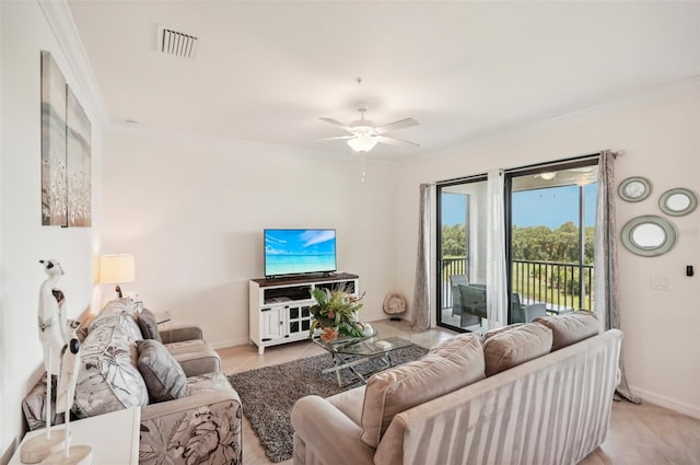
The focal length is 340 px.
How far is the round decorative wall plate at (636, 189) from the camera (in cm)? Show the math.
Opposite edges: (617, 189), (652, 189)
Real size ≈ 30.3 cm
Size in the image = 652 − 617 = 35 px
Distance from the camera = focal length × real size ÷ size in the image = 340 × 30.3 ÷ 35 = 294.3 cm
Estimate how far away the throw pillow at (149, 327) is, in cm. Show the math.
Opposite edges: (144, 308), (156, 340)
Real size ≈ 25.6 cm
Size in the image = √((156 − 144)² + (340 − 308)²) = 34 px
Distance from the camera = focal length × real size ÷ size in the image = 340 × 25.6 ÷ 34 = 256.0 cm
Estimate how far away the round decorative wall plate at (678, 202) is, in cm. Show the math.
Opposite edges: (658, 202), (698, 202)
Real size ≈ 31.4 cm
Size in the image = 698 − 658 = 40 px
Distance from the camera = focal length × real size ÷ size in the image = 340 × 31.4 ÷ 40 = 266.9 cm
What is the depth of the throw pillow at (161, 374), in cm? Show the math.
Opposite edges: (149, 339), (171, 400)
Real size ≈ 33.9 cm
Size in the image = √((171 − 149)² + (400 − 339)²) = 65 px
Distance from the camera = focal length × real size ÷ size in the image = 340 × 33.9 ÷ 65 = 177.3 cm
